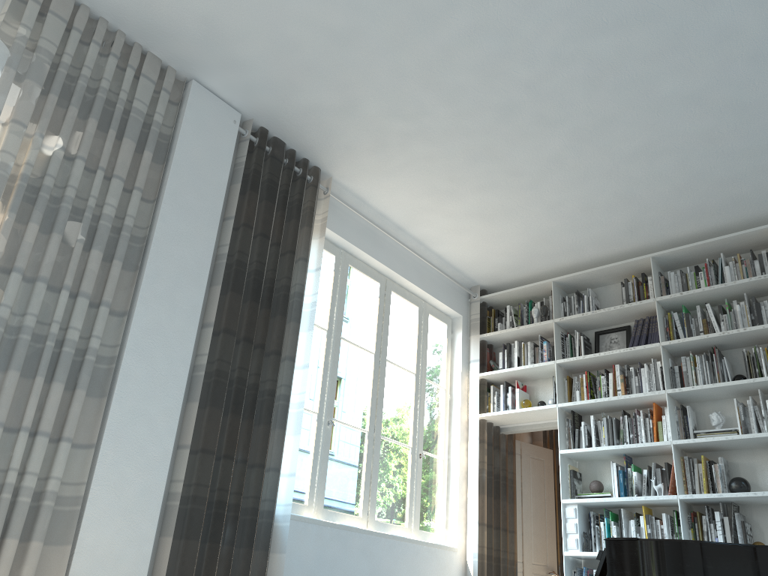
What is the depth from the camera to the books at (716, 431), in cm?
466.1
